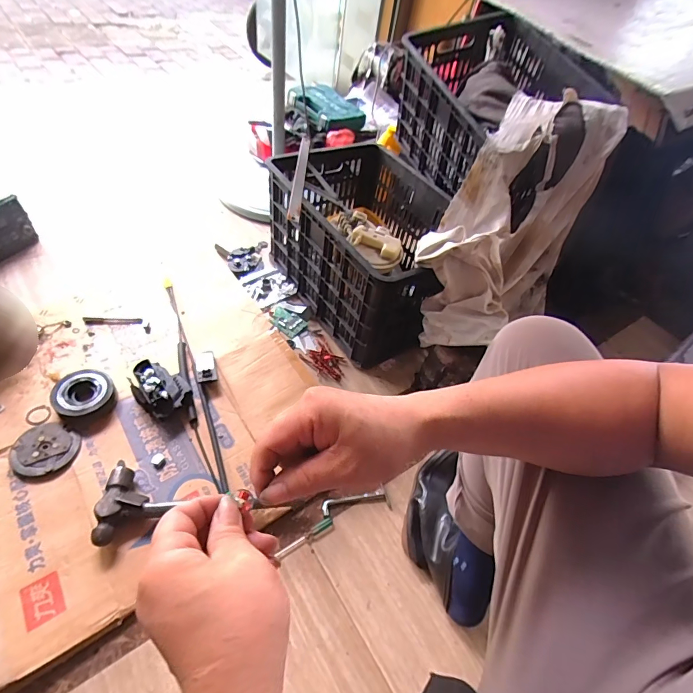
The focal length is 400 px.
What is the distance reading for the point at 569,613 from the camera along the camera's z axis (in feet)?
1.058

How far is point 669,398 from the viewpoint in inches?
12.18

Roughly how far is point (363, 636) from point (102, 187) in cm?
153.7

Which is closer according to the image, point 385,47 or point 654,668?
point 654,668

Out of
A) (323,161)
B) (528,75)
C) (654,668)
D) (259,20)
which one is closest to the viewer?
(654,668)

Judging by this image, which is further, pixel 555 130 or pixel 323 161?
pixel 323 161

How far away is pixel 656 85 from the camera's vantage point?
920 millimetres

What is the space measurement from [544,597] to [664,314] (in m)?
1.402

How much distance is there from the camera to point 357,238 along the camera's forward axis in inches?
32.62

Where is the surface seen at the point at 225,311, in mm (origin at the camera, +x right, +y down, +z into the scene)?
(-292, -84, 962)

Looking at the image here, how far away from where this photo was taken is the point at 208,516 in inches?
10.41

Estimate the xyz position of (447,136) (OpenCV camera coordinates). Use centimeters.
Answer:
(25.6, -53.1, 101.3)

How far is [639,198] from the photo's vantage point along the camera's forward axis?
1.301 m

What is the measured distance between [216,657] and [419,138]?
1.280 metres

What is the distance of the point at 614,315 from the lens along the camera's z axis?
1.373m

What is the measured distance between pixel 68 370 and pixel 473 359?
0.840 metres

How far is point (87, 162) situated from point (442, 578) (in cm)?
179.7

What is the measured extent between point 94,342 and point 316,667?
0.774 m

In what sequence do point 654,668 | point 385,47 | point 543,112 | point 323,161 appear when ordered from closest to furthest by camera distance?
1. point 654,668
2. point 543,112
3. point 323,161
4. point 385,47

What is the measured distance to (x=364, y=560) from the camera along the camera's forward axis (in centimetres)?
68.1

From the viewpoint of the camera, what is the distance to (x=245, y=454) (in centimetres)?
76.6

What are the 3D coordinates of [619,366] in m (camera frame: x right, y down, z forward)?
(0.231, 0.017, 0.339)

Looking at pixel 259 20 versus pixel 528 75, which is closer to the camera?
pixel 528 75
